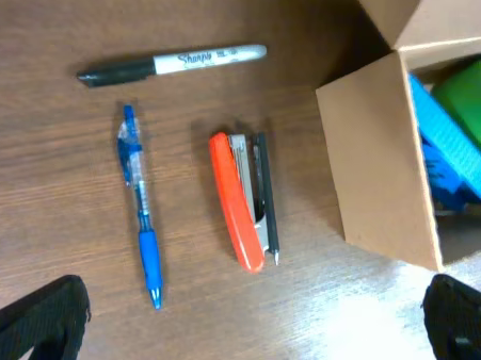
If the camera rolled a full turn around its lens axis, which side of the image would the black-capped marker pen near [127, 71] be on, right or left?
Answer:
left
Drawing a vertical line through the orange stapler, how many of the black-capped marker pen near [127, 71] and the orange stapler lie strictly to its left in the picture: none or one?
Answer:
one
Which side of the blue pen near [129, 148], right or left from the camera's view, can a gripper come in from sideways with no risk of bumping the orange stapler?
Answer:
left
